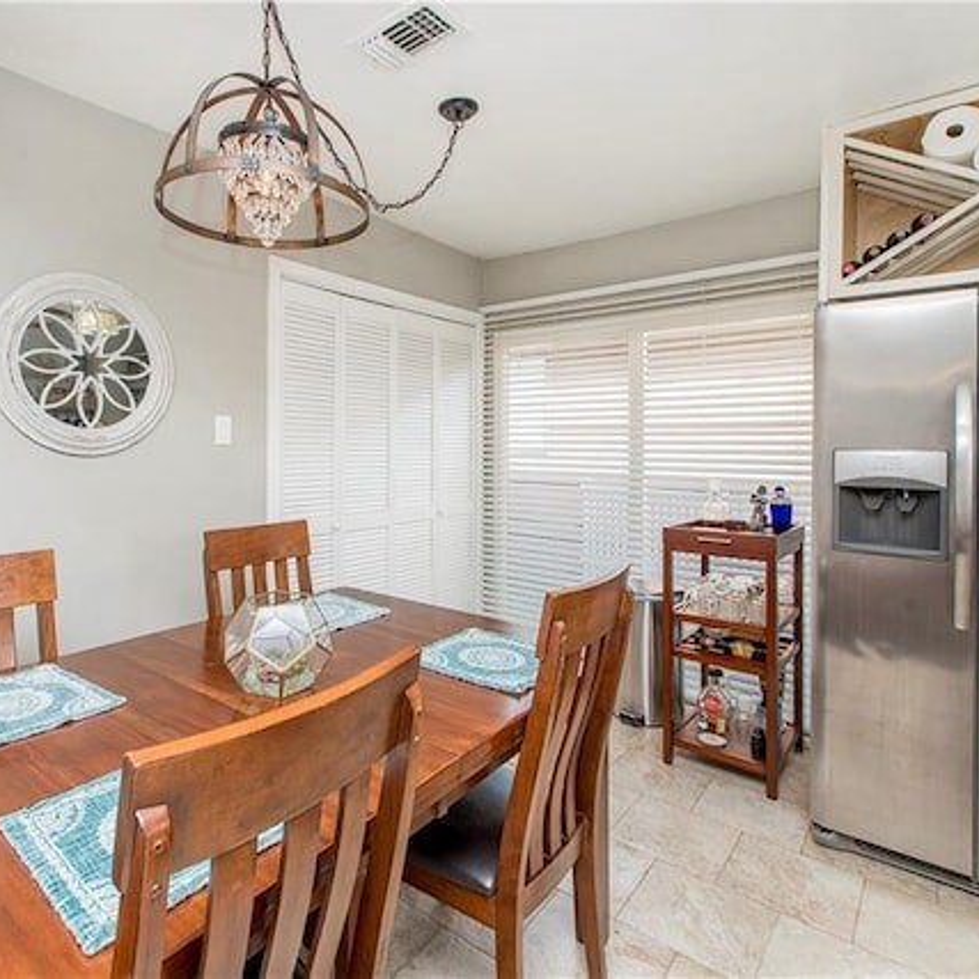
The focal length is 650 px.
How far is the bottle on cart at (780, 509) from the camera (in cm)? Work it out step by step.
Edges: (781, 485), (780, 533)
True size ≈ 19.6 cm
Apparent size = √((781 − 780)² + (533 − 485)²) = 48 px
Distance = focal length × true size ÷ apparent size = 650 × 19.6 ÷ 48 = 265.4 cm
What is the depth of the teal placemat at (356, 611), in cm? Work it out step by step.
Edges: (327, 625), (387, 607)
True size ≈ 20.4 cm
Apparent size = √((387 − 327)² + (625 − 607)²) = 63 px
Distance = focal length × true size ÷ apparent size = 650 × 20.4 ÷ 63 = 210.5 cm
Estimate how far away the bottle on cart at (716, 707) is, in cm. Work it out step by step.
Edges: (717, 667), (711, 746)
True size ≈ 33.3 cm
Apparent size = √((717 − 711)² + (746 − 667)²) = 79 px
Distance = focal length × true size ÷ apparent size = 650 × 33.3 ÷ 79 = 274.0 cm
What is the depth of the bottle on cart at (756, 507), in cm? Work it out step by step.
Edges: (758, 484), (758, 531)
True size ≈ 18.9 cm
Apparent size = 531 − 484 = 47 px
Distance = focal length × true size ÷ apparent size = 650 × 18.9 ÷ 47 = 261.4 cm
